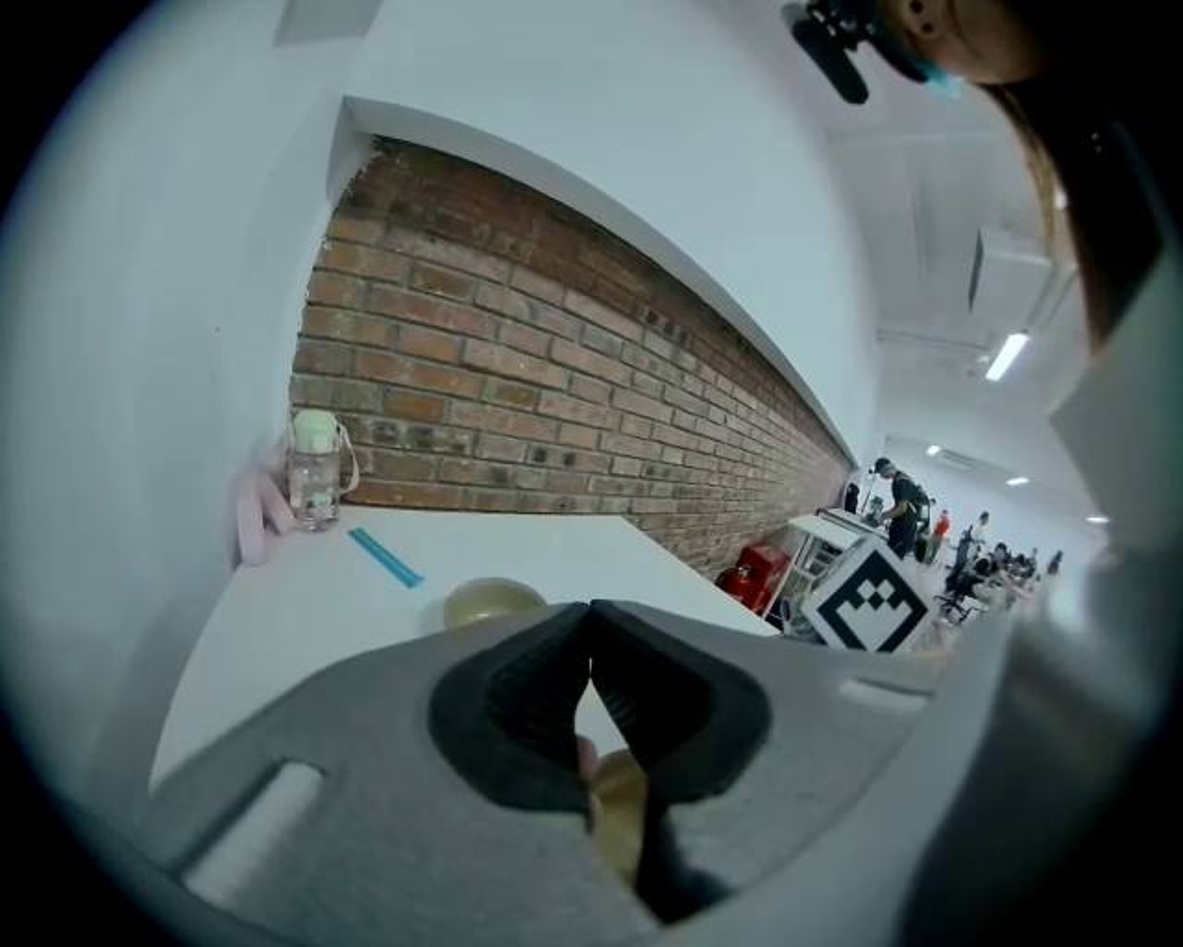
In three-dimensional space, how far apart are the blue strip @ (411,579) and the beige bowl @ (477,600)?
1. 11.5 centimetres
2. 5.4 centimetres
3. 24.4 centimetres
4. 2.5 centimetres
1
